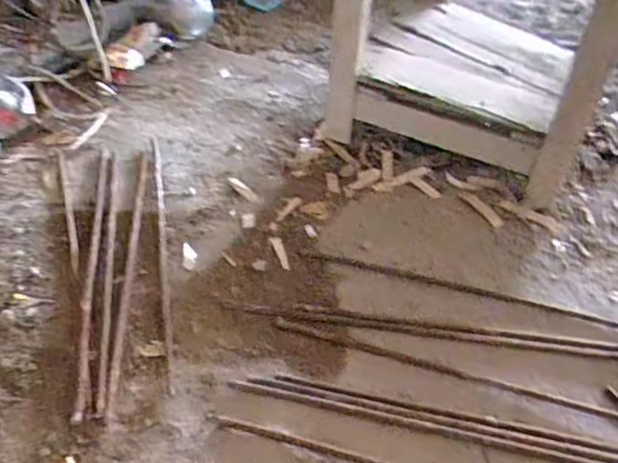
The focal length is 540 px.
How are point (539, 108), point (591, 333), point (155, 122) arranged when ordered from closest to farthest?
1. point (591, 333)
2. point (539, 108)
3. point (155, 122)

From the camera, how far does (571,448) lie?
60.3cm

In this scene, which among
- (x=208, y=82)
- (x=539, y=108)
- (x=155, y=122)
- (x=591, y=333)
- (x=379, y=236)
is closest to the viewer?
(x=591, y=333)

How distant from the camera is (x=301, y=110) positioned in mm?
1170

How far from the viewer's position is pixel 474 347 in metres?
0.71

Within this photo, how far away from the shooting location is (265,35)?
1474mm

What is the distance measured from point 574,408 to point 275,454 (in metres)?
0.37

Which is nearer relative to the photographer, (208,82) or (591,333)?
(591,333)

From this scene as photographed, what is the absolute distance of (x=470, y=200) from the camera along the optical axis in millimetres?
944

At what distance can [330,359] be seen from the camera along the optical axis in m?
0.70

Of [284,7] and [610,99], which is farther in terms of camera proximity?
[284,7]

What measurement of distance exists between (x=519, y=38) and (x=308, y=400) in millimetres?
1006

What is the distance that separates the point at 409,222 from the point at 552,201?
0.874 feet

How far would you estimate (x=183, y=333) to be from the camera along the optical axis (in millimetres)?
711

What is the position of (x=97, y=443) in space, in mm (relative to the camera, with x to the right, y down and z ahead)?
(-231, 232, 600)

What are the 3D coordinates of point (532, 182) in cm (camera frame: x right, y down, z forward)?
(39.9, -8.8, 93.6)

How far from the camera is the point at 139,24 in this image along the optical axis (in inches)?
50.82

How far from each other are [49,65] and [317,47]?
662 mm

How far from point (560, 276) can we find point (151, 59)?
101.7 cm

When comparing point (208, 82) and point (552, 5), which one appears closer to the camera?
point (208, 82)

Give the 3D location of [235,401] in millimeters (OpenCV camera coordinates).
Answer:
(-86, 201, 638)

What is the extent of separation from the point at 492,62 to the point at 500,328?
67.2 cm

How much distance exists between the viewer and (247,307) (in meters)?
0.75
